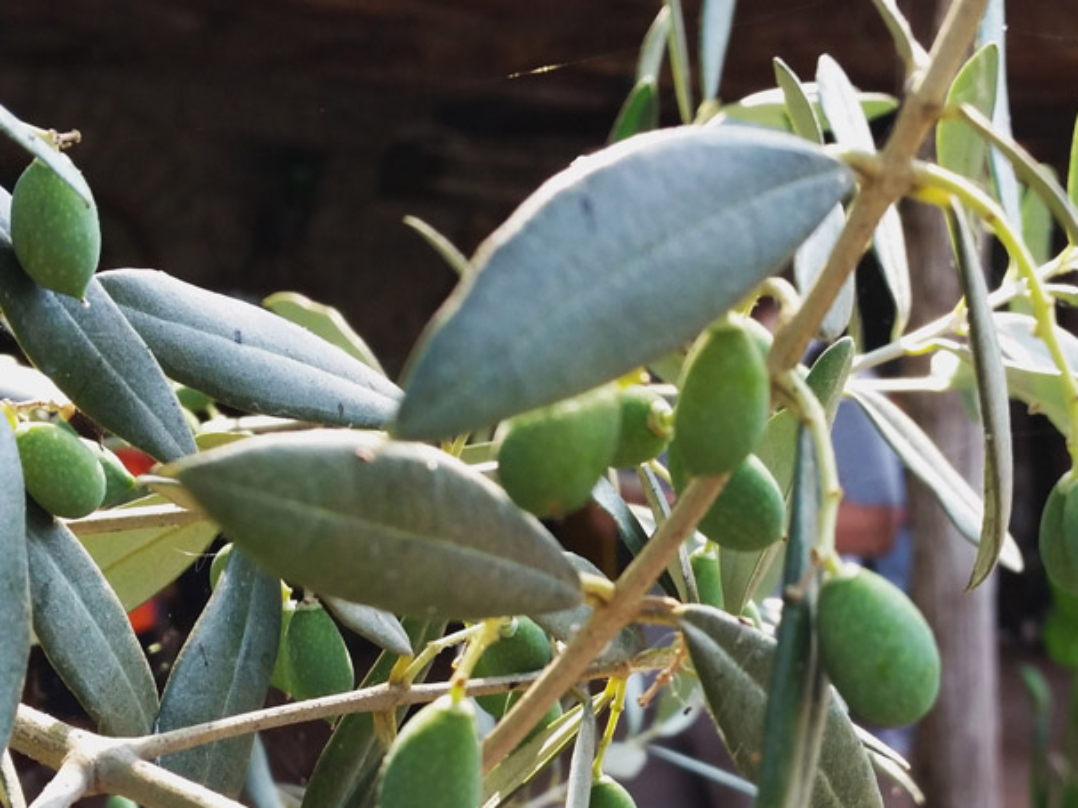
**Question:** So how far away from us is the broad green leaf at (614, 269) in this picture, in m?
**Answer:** 0.236

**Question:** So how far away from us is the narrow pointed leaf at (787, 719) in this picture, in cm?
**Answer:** 26.1

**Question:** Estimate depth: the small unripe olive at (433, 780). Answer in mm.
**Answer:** 271

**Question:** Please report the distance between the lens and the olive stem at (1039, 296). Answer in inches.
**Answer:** 11.1

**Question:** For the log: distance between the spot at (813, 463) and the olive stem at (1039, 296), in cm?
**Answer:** 3.7

